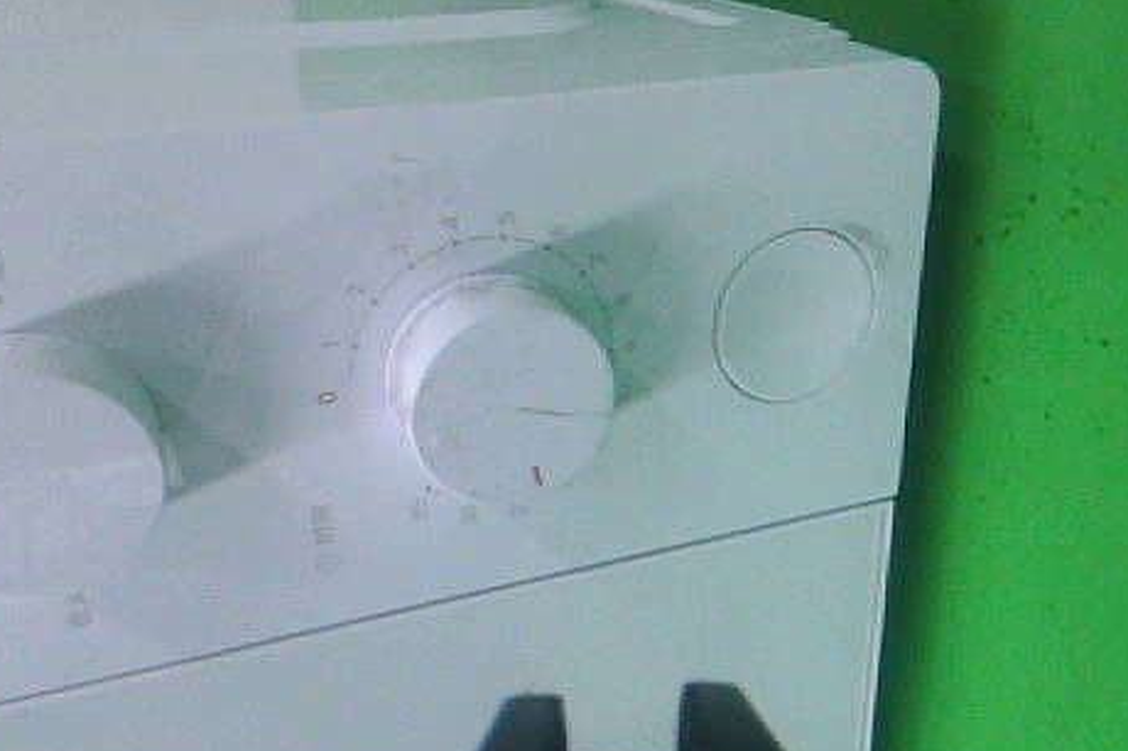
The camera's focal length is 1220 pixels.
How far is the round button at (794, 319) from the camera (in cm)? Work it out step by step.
Physical span ≈ 3.4 cm
Edge pixels: (794, 229), (794, 401)
Span in the image = 401 - 229 = 172 px
Distance = focal length × physical span / span in the image = 1220 × 3.4 / 172 = 24.1 cm
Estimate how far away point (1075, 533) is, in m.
0.232
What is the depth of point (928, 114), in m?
0.229
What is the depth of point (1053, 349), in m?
0.234
